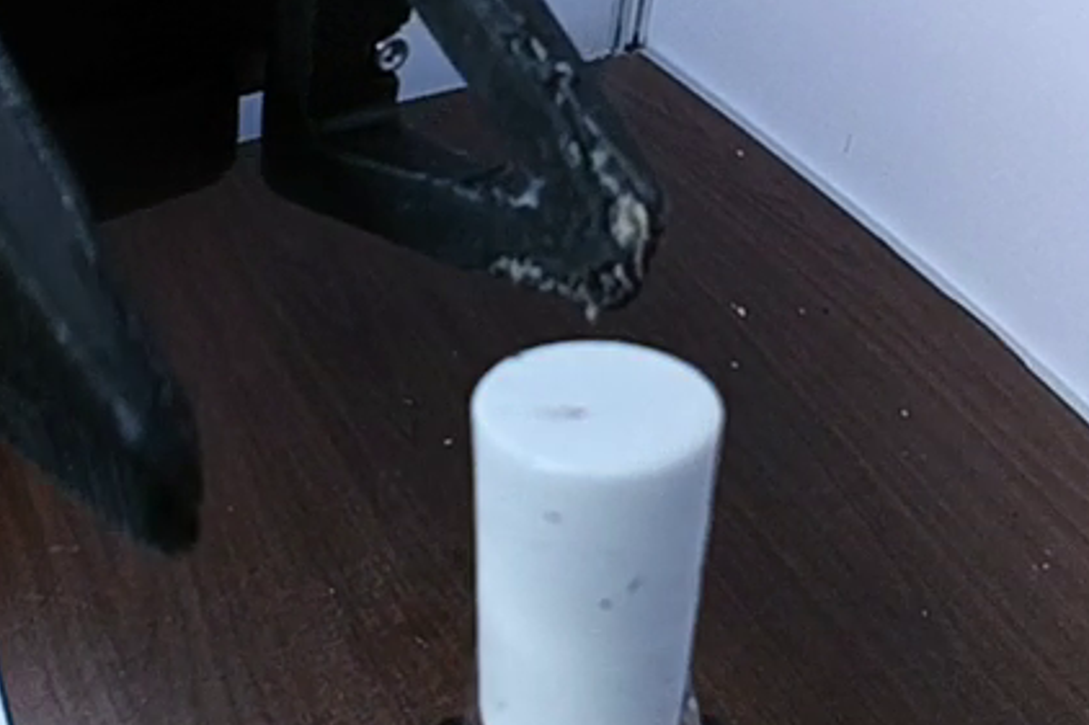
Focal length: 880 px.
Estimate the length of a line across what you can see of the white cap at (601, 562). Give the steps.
Physical size ≈ 1.5 cm
Edge pixels: (478, 562), (700, 562)
Size in the image = 700 − 478 = 222 px
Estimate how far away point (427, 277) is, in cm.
61.6
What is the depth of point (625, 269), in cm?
8.5
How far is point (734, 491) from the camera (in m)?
0.51
